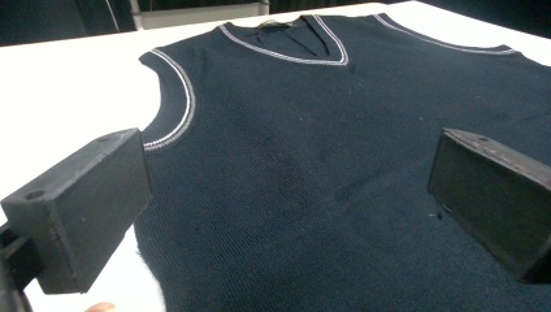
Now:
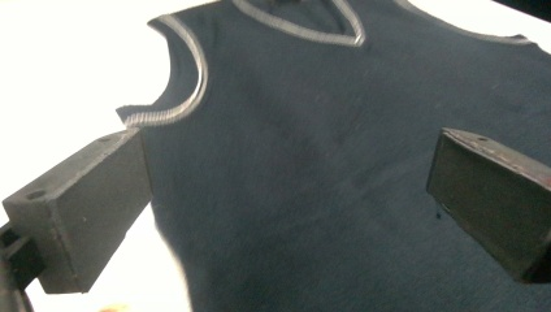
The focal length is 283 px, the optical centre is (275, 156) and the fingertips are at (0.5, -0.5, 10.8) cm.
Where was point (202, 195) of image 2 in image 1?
[184, 218]
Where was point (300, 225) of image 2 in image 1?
[282, 243]
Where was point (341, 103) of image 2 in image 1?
[325, 121]
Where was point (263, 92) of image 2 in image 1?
[249, 116]
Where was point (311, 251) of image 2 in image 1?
[292, 268]
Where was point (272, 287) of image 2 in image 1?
[251, 307]
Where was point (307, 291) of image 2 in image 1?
[287, 310]
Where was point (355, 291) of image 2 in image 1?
[338, 308]
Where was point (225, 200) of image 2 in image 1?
[207, 222]
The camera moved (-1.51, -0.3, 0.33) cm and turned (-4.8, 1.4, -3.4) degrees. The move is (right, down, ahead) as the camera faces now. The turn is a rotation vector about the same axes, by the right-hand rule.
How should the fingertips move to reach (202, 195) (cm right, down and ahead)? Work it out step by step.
Same point in image 1: (184, 218)
Lens distortion: small
Without the rotation = (184, 218) rotated by (4.8, -1.4, 3.4) degrees = (175, 188)
Shift in x = 175 − 202 = -27 px
Pixels from centre = 175 − 275 = -100 px
Depth = (focal length × move right − pixels from centre × move ahead) / shift = (283 × (-1.51) − (-100) × 0.33) / (-27) = (-427.33 − (-33)) / (-27) = -394.33 / (-27) = 14.6 cm
Right of the camera = (x − centre x) × depth / focal length = (202 − 275) × 14.6 / 283 = -3.8 cm
Down from the camera = (y − centre y) × depth / focal length = (195 − 156) × 14.6 / 283 = 2.0 cm
Offset = (right, down, depth) − fingertips = (-3.8, 2.0, 14.6) − (0.5, -0.5, 10.8) = (-4.3, 2.5, 3.8) cm
If I closed now, would that point be between the fingertips? no
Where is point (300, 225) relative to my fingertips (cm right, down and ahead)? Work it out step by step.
Same point in image 1: (282, 243)
Lens distortion: small
Without the rotation = (282, 243) rotated by (4.8, -1.4, 3.4) degrees = (271, 218)
Shift in x = 271 − 300 = -29 px
Pixels from centre = 271 − 275 = -4 px
Depth = (focal length × move right − pixels from centre × move ahead) / shift = (283 × (-1.51) − (-4) × 0.33) / (-29) = (-427.33 − (-1.32)) / (-29) = -426.01 / (-29) = 14.7 cm
Right of the camera = (x − centre x) × depth / focal length = (300 − 275) × 14.7 / 283 = 1.3 cm
Down from the camera = (y − centre y) × depth / focal length = (225 − 156) × 14.7 / 283 = 3.6 cm
Offset = (right, down, depth) − fingertips = (1.3, 3.6, 14.7) − (0.5, -0.5, 10.8) = (0.8, 4.1, 3.9) cm
If I closed now, would that point be between the fingertips? no
